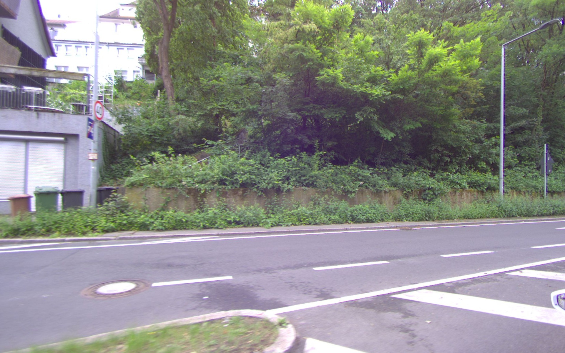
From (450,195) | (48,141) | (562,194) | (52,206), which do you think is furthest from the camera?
(562,194)

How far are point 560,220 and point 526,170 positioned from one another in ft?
24.1

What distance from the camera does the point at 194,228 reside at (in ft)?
29.0

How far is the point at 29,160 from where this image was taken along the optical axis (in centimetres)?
1122

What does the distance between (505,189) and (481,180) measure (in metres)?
1.99

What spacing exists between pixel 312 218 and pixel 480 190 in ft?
32.8

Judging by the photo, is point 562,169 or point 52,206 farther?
point 562,169

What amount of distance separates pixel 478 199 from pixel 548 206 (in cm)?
416

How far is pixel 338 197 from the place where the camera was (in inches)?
457

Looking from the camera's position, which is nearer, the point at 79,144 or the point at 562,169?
the point at 79,144

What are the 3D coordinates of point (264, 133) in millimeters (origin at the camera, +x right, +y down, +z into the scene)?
(-958, -2011, 13584)

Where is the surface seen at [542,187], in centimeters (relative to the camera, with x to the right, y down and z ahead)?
(1465, 49, 1645)

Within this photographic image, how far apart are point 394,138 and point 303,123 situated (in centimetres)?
495

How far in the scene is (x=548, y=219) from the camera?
489 inches

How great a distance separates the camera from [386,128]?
47.9 feet

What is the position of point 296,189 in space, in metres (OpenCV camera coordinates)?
(0.45, 0.37, 11.02)

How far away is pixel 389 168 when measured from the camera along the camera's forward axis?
14.2m

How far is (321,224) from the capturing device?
9.67 meters

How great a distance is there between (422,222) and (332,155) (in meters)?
6.71

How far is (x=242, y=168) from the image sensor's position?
1064 centimetres

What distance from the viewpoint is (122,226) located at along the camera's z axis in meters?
8.43

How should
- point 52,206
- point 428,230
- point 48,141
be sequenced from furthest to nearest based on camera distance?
1. point 48,141
2. point 428,230
3. point 52,206

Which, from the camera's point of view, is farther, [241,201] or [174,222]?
[241,201]
